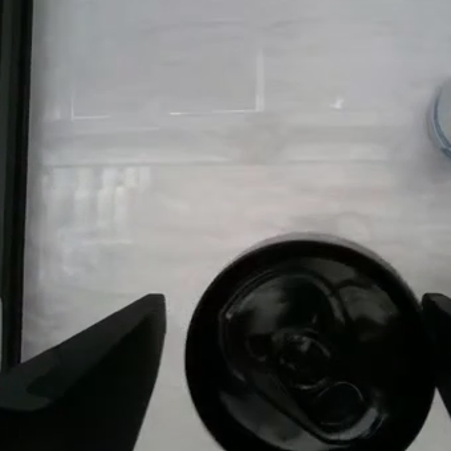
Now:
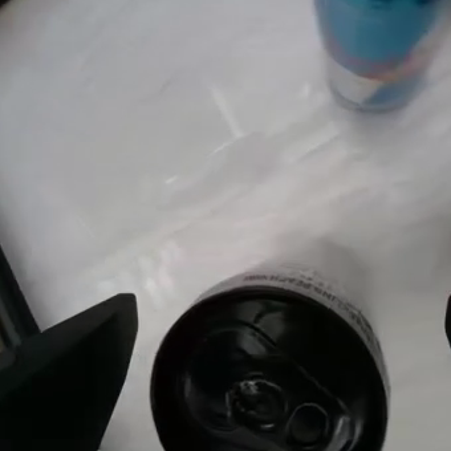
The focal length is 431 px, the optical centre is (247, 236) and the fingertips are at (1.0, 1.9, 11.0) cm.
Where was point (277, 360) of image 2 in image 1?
[343, 331]
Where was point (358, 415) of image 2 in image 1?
[385, 412]
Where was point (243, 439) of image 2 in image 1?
[269, 389]
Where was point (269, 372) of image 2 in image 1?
[327, 337]
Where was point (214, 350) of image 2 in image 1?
[281, 291]
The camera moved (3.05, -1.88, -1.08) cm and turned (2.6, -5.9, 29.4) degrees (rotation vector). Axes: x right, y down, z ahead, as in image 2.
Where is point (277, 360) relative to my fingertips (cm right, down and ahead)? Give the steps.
Same point in image 1: (343, 331)
Lens distortion: small
With the camera's turn undone = (343, 331) rotated by (-2.6, 5.9, -29.4) degrees = (431, 281)
Parallax in x = 431 - 277 = 154 px
Pixels from centre = 431 - 247 = 184 px
Depth = (focal length * move right - pixels from centre * move ahead) / parallax = (431 * 3.05 - 184 * (-1.08)) / 154 = (1314.55 - (-198.72)) / 154 = 1513.27 / 154 = 9.8 cm
Right of the camera = (x - centre x) * depth / focal length = (277 - 247) * 9.8 / 431 = 0.7 cm
Down from the camera = (y - centre y) * depth / focal length = (360 - 236) * 9.8 / 431 = 2.8 cm
Offset = (right, down, depth) - fingertips = (0.7, 2.8, 9.8) - (1.0, 1.9, 11.0) = (-0.3, 0.9, -1.2) cm
If I closed now, would that point be between the fingertips? yes
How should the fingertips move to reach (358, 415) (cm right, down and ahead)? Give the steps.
Same point in image 1: (385, 412)
Lens distortion: small
With the camera's turn undone = (385, 412) rotated by (-2.6, 5.9, -29.4) degrees = (516, 335)
Parallax in x = 516 - 358 = 158 px
Pixels from centre = 516 - 247 = 269 px
Depth = (focal length * move right - pixels from centre * move ahead) / parallax = (431 * 3.05 - 269 * (-1.08)) / 158 = (1314.55 - (-290.52)) / 158 = 1605.07 / 158 = 10.2 cm
Right of the camera = (x - centre x) * depth / focal length = (358 - 247) * 10.2 / 431 = 2.6 cm
Down from the camera = (y - centre y) * depth / focal length = (415 - 236) * 10.2 / 431 = 4.2 cm
Offset = (right, down, depth) - fingertips = (2.6, 4.2, 10.2) - (1.0, 1.9, 11.0) = (1.6, 2.3, -0.8) cm
If I closed now, would that point be between the fingertips? no
